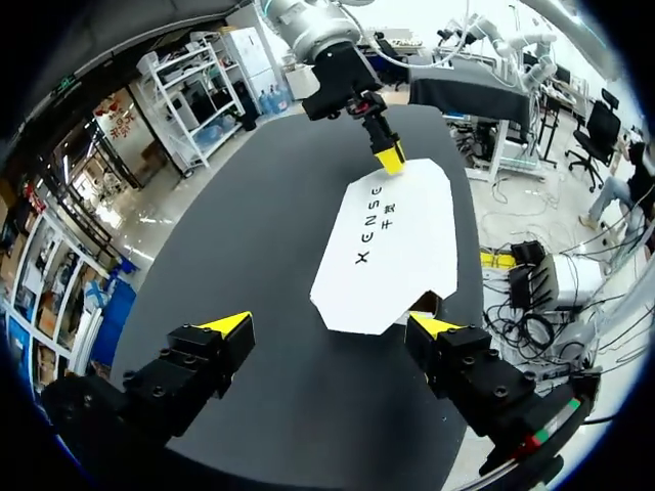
Q1. Is the spot at (x=282, y=285) at a shallower depth than the spot at (x=143, y=252)? Write 1 for yes and 0 for no.
A1. 1

Q2. Depth of the spot at (x=219, y=306) from the viewer in cm? Reply in plain English.
A2. I'd estimate 30.8 cm.

Q3. Guess how far the spot at (x=208, y=310) is from the lens. (Unit: cm) Reply in plain English.
A3. The spot at (x=208, y=310) sits about 30.8 cm away.

Q4. Estimate the real-world distance between the spot at (x=243, y=279) and the spot at (x=207, y=81). (Unit: cm) Reply in plain English.
A4. ~390.2 cm

Q5. Camera-to-spot at (x=325, y=186) range in cm? Reply in plain English.
A5. Roughly 41.3 cm.

Q6. How far from the spot at (x=325, y=186) is the spot at (x=143, y=252) in cm? Reply in plain English.
A6. I get 270.5 cm.

Q7. Can you tell how far the spot at (x=243, y=279) is from the camera in cm? Reply in plain English.
A7. Estimated at 32.9 cm.

Q8. Tell me the distance from the camera to the spot at (x=207, y=81). (Unit: cm) Reply in plain English.
A8. That's 241.9 cm.

